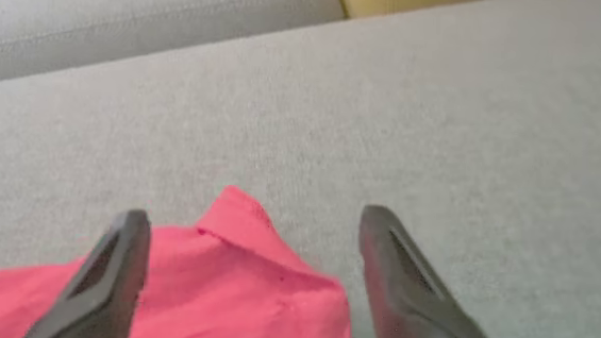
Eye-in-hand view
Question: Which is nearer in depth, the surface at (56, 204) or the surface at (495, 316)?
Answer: The surface at (495, 316).

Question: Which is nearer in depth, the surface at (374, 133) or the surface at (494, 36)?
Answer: The surface at (374, 133).

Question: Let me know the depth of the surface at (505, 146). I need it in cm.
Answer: 25.7 centimeters.

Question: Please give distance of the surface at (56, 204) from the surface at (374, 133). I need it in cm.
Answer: 16.3 centimeters.

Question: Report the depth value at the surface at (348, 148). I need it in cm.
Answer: 26.2 centimeters.

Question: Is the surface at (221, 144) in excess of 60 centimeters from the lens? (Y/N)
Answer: N.

